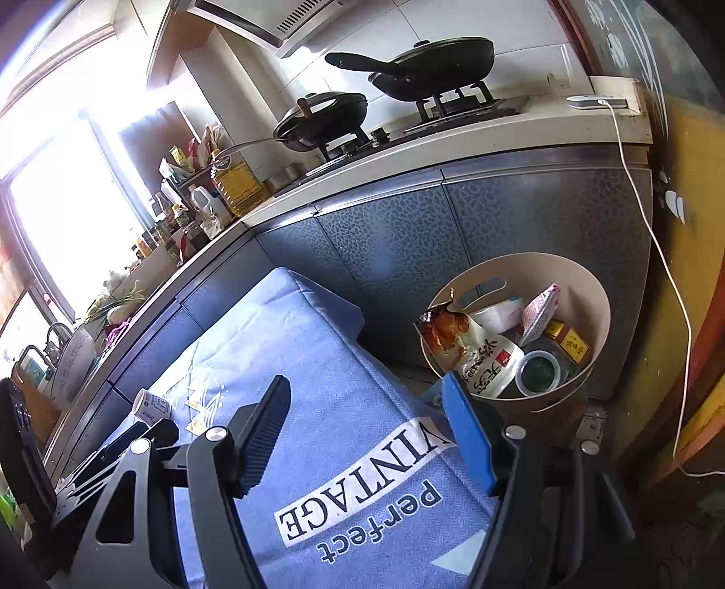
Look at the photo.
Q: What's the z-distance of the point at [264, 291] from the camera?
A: About 49.2 centimeters
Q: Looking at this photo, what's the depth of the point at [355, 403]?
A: About 22.3 centimeters
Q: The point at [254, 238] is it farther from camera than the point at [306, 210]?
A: Yes
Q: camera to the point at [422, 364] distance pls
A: About 95.6 centimeters
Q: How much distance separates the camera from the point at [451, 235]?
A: About 50.7 centimeters
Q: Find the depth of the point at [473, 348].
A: About 27.8 centimeters
